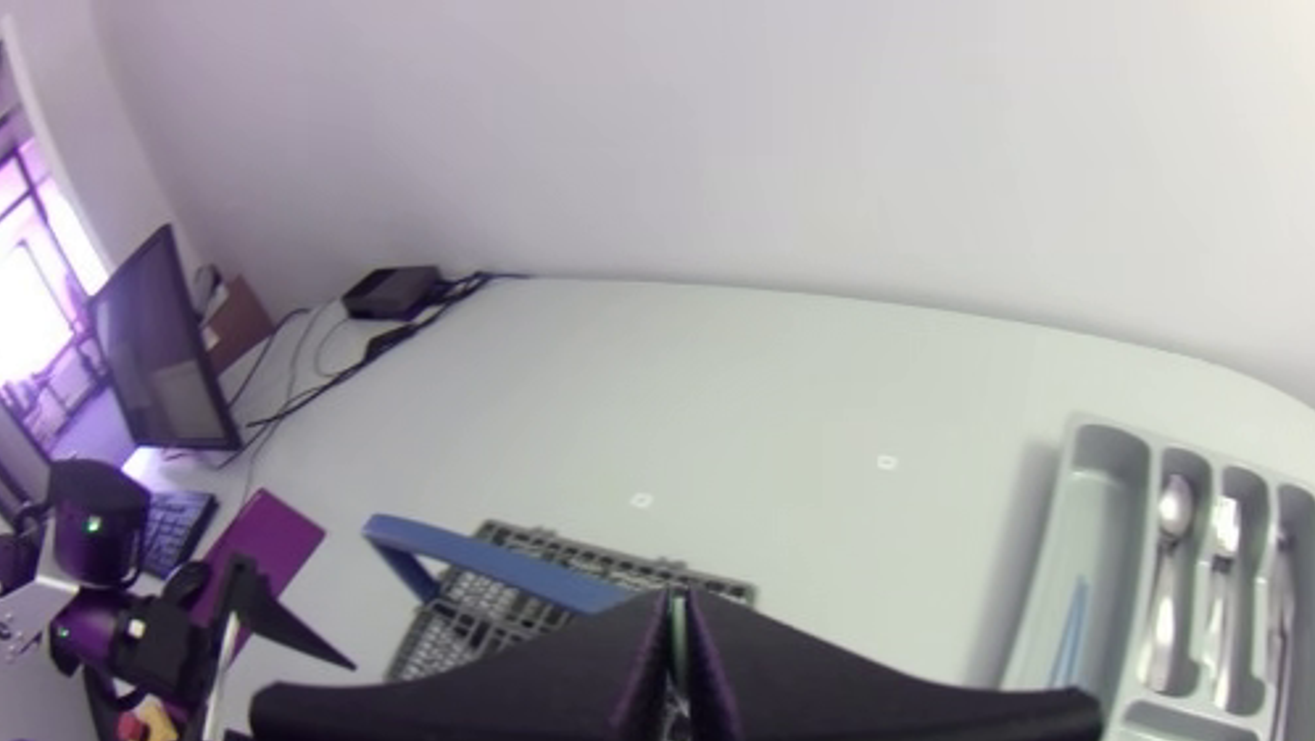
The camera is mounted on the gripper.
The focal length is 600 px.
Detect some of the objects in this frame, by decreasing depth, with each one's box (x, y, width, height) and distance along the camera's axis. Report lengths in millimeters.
- purple notebook: [192, 490, 135, 132]; 689 mm
- silver spoon: [1141, 475, 53, 219]; 385 mm

